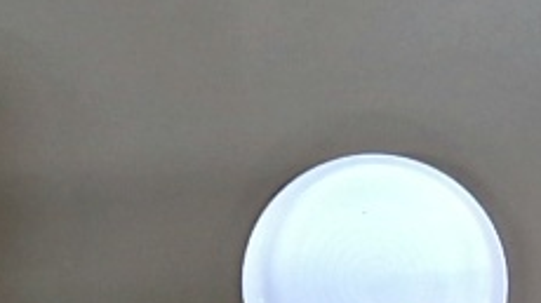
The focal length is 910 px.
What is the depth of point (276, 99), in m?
0.635
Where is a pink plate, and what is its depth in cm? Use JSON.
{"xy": [351, 252], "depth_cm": 64.4}
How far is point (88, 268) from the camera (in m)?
0.651
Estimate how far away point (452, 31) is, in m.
0.627
